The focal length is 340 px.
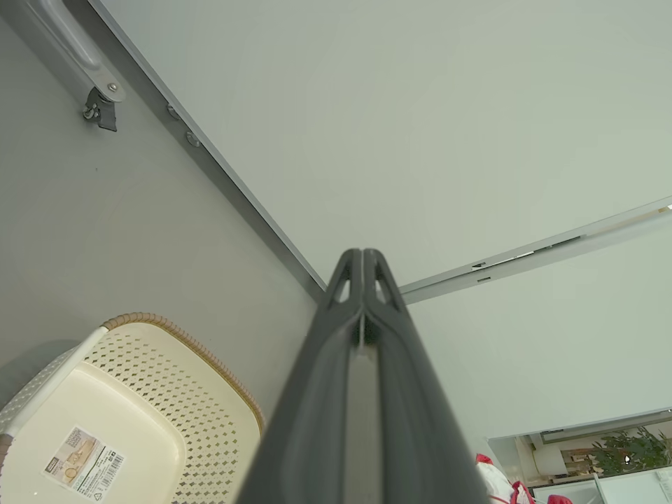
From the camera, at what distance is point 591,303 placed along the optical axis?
90.5 centimetres

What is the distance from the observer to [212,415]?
0.512 metres

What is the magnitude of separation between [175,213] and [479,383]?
111.3 centimetres

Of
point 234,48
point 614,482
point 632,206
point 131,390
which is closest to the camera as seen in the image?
point 131,390

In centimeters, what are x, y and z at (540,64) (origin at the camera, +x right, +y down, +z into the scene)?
(36.1, -33.1, 56.6)

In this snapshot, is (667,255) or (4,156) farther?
(667,255)

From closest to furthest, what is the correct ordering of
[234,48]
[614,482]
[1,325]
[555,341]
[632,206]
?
1. [1,325]
2. [234,48]
3. [632,206]
4. [555,341]
5. [614,482]

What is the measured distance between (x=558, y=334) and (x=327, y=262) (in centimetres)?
73.4

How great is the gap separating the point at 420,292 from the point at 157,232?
66.5cm

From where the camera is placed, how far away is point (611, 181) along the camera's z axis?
68.7 cm

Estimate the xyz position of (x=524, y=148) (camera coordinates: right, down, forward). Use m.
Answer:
(0.383, -0.211, 0.664)

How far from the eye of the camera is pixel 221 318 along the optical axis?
69.9 centimetres

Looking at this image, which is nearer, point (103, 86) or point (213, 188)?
point (103, 86)

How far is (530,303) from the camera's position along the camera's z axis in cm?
92.9

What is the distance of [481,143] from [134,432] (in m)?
0.766

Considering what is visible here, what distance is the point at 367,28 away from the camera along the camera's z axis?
561 millimetres

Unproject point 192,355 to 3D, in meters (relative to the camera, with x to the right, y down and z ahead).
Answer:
(-0.185, 0.134, 0.450)

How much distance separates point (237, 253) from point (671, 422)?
592.3 centimetres

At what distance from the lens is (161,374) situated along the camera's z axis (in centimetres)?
47.6

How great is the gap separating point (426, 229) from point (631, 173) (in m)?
0.444

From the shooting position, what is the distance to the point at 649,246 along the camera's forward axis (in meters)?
0.774

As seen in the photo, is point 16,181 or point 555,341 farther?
point 555,341

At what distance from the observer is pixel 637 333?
96.2 cm
